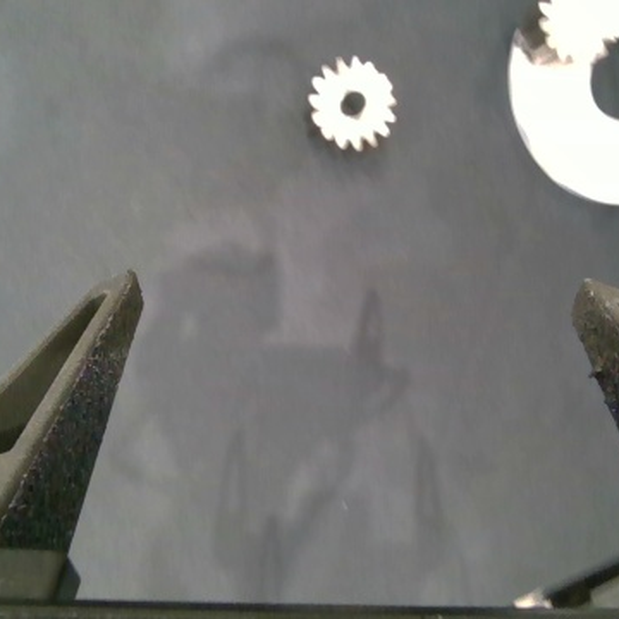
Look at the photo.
[request] Estimate the smaller gear @ (351, 100)'s real width, not how big it looks in the image. I need it in meters. Roughly is fine. Format: JSON
[reply] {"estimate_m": 0.04}
[request] what is distance of the smaller gear @ (351, 100) to the camera
I need it in meters. Roughly is fine. Format: JSON
[reply] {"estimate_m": 0.28}
